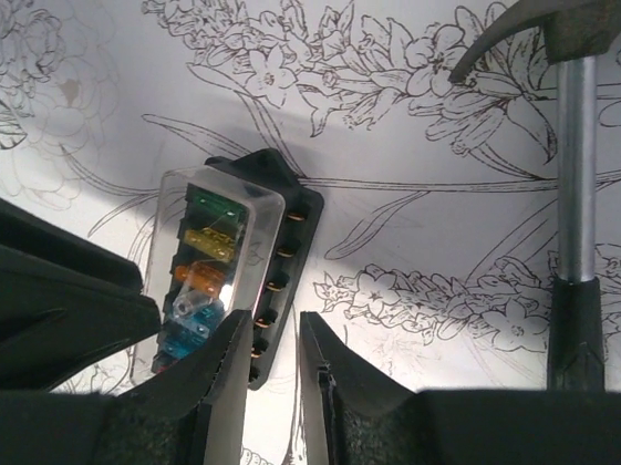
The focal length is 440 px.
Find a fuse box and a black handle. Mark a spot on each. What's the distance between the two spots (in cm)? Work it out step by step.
Fuse box: at (237, 220), depth ≈ 14.8 cm
Black handle: at (577, 364), depth ≈ 13.8 cm
Offset in the image plane ≈ 11.9 cm
Depth offset = 14.8 - 13.8 = 1.0 cm
Distance = sqrt(offset in the image plane^2 + depth offset^2) = sqrt(11.9^2 + 1.0^2) = 11.9 cm
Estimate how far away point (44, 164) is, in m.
0.23
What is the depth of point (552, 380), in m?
0.14
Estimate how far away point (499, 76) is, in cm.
13.8
